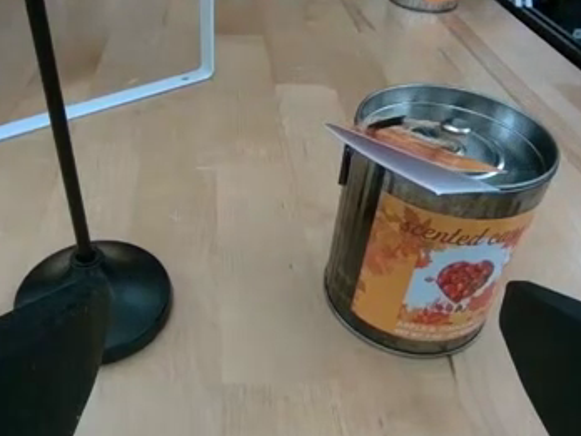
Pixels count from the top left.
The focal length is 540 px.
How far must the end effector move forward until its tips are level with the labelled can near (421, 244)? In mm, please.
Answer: Around 81 mm
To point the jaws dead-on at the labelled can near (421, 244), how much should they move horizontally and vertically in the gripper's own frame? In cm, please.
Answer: Right: 5.0 cm and down: 2.3 cm
